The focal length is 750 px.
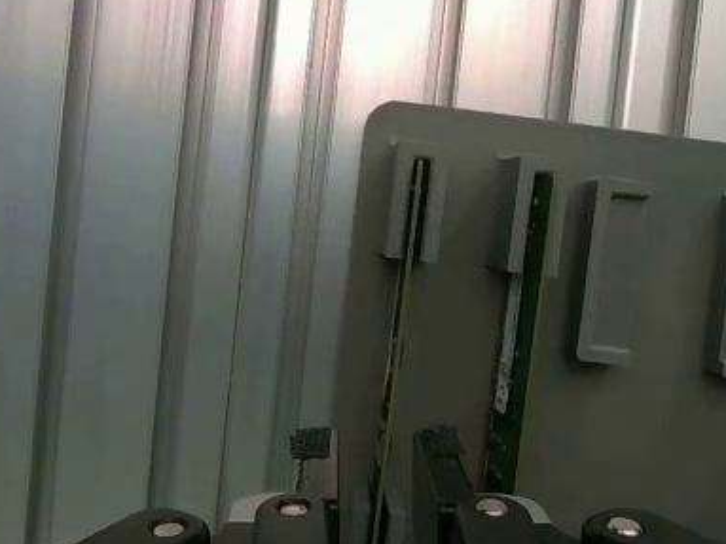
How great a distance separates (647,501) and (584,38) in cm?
15.4

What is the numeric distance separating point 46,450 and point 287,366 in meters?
0.084

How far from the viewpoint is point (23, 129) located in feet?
0.779

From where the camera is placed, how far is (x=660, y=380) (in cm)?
24.8

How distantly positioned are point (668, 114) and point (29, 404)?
23.3 cm

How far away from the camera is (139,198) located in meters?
0.241

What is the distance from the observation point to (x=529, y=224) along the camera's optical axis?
22.4 cm

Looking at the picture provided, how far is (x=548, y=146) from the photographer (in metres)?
0.241

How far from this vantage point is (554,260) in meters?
0.221

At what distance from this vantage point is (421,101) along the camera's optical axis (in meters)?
0.244

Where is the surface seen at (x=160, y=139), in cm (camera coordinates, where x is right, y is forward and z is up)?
(-6.7, 24.0, 4.4)

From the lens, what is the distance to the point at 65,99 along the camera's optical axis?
0.784 feet

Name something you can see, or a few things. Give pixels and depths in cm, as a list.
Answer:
- green gpu [399, 334]: 22.7 cm
- gray tray [677, 448]: 25.1 cm
- desk [16, 235]: 24.0 cm

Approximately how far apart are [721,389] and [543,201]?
9.2cm

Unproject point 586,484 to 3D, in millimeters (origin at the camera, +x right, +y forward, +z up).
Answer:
(73, 249, -69)
